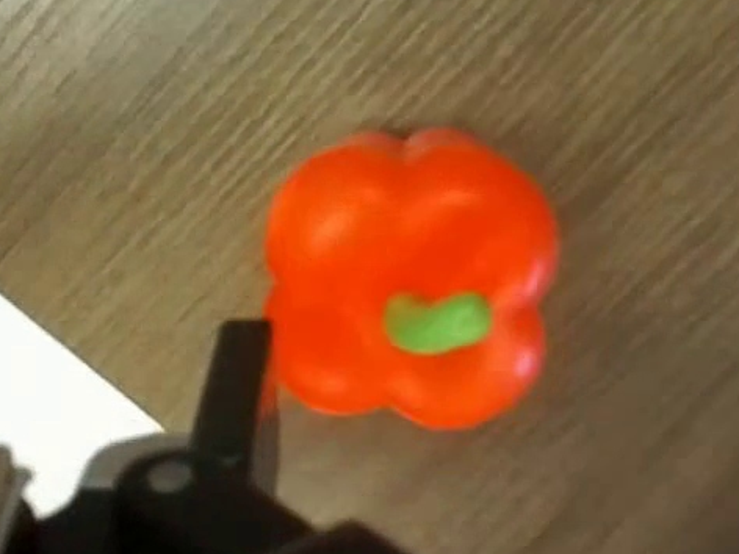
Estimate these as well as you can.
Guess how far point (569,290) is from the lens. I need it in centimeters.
22 centimeters
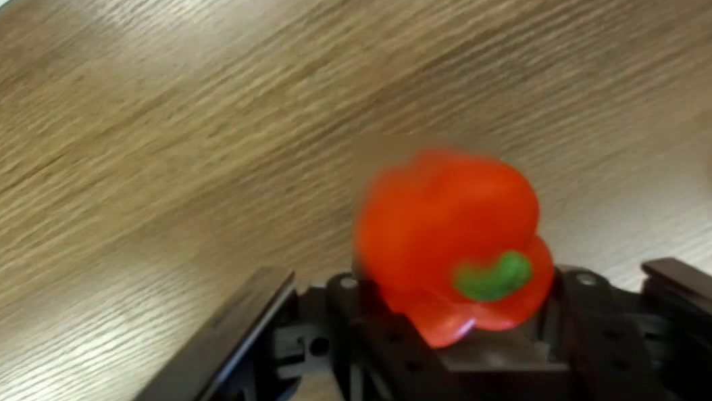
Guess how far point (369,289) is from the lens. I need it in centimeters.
13 centimeters
